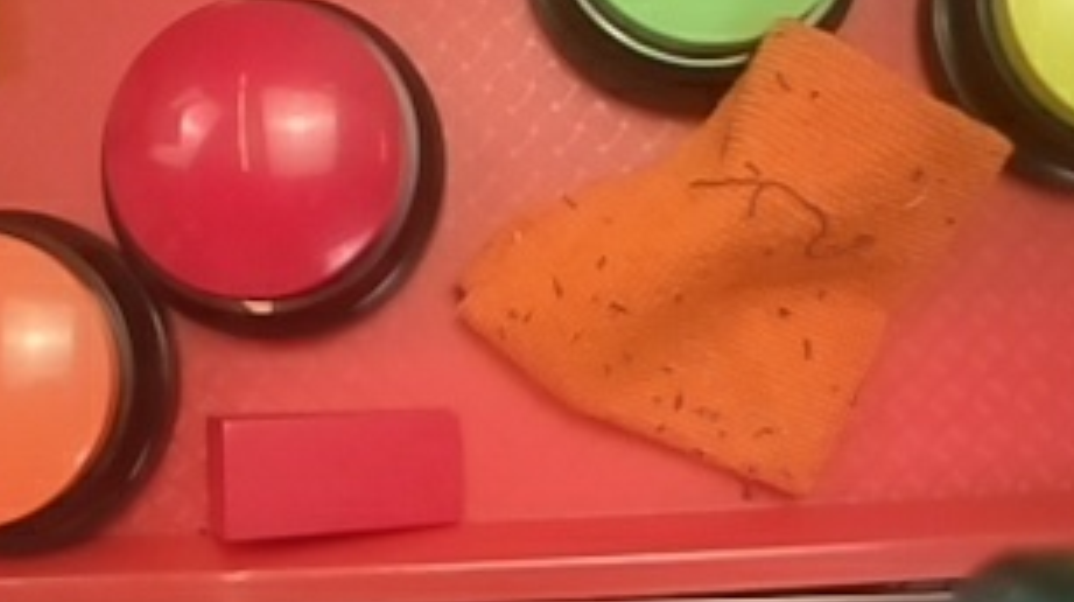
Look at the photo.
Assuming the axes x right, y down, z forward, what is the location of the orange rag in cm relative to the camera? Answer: (5.4, -1.6, 26.8)
